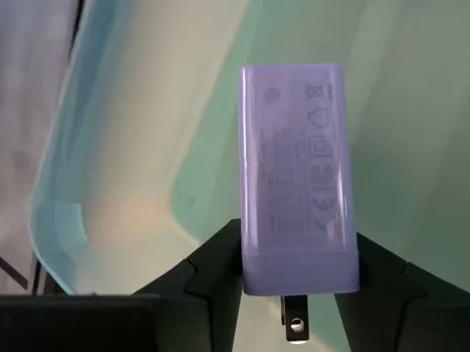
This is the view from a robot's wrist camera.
What is the real-world size of the lavender block at its longest (centimetres)? Number only. Answer: 6.0
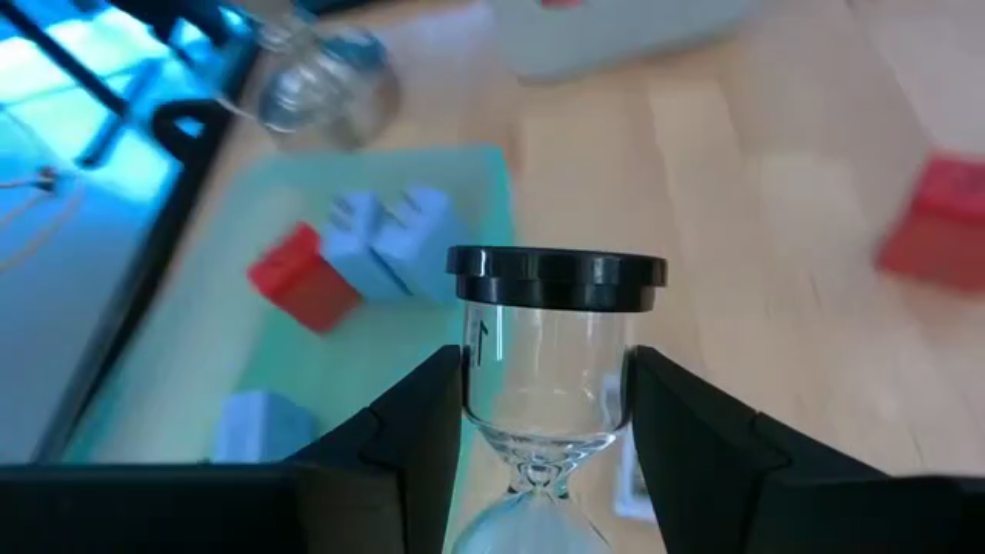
What is the real-world size of the black cap at its longest (centimetres)? Number only. Answer: 4.1
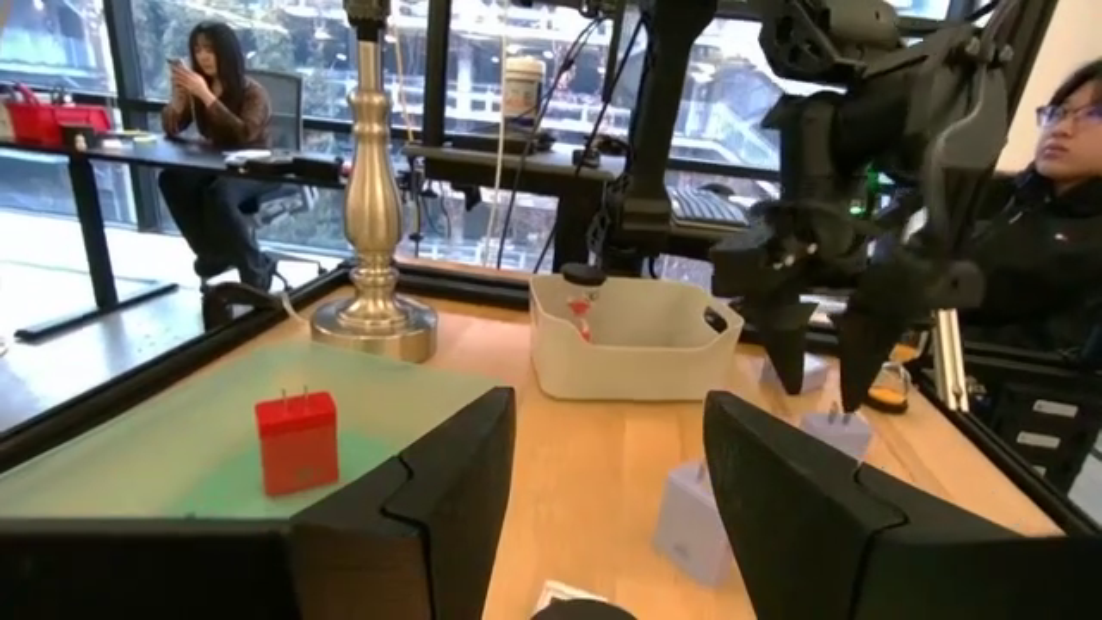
What is the real-world size of the red block at its longest (centimetres)? Number only. Answer: 6.4
